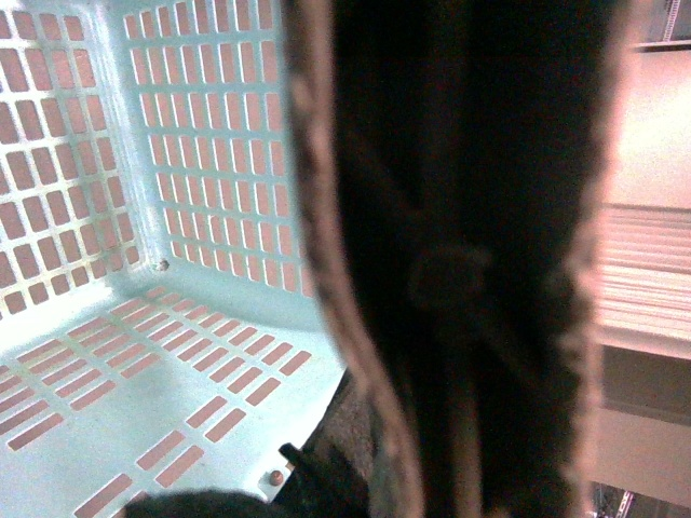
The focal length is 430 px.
> Depth estimate for pixel (206, 295), please. Measure in mm. No need to be exact. Reply in plain English.
Approximately 304 millimetres.
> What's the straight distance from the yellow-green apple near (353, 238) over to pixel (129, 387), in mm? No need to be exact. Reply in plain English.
I can't spot any yellow-green apple.
> Give a pixel on the basket, and its distance along the optical axis in mm.
(162, 357), 260 millimetres
> Pixel (203, 339) farther than pixel (446, 213) by, in mm? No need to be exact. Reply in plain English.
That's about 198 millimetres.
